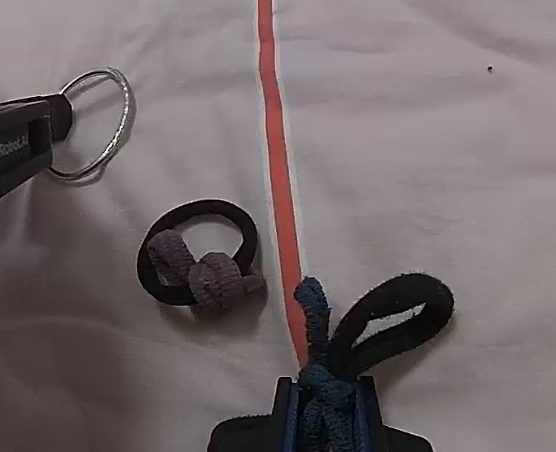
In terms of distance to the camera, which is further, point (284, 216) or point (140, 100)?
point (140, 100)

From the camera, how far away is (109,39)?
0.206 metres

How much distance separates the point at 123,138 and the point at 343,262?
9.6 centimetres

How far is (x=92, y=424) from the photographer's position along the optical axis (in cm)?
13.4

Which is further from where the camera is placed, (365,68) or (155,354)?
(365,68)

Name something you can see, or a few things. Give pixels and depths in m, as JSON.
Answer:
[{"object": "mauve knot", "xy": [203, 269], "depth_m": 0.131}]

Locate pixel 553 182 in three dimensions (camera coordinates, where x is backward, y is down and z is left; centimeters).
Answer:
(-12.7, -1.4, -7.8)

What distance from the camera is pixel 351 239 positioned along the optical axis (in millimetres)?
136

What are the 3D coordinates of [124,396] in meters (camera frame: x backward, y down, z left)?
(-0.135, 0.048, 0.045)

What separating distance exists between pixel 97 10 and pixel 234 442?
21.3 centimetres

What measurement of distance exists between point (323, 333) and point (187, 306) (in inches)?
1.68

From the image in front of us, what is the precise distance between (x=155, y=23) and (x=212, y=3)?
0.026m

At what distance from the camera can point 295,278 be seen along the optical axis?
13.6 cm

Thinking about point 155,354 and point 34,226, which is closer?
point 155,354

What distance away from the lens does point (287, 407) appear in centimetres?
10.1

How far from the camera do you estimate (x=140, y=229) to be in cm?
15.7

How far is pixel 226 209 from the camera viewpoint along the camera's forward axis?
14.9cm

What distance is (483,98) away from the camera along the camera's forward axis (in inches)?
5.68
